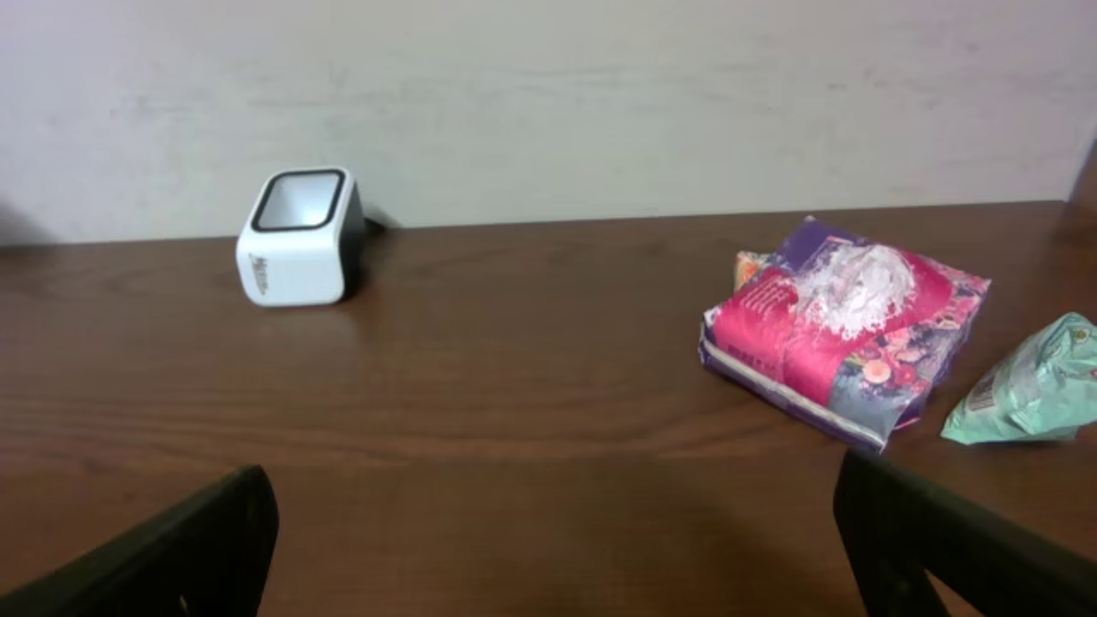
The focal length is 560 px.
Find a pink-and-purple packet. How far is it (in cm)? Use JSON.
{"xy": [840, 331], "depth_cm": 31.1}
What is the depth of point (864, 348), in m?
0.303
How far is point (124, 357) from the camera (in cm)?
43.1
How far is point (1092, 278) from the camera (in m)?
0.456
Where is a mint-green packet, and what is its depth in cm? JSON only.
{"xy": [1031, 401], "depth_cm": 29.0}
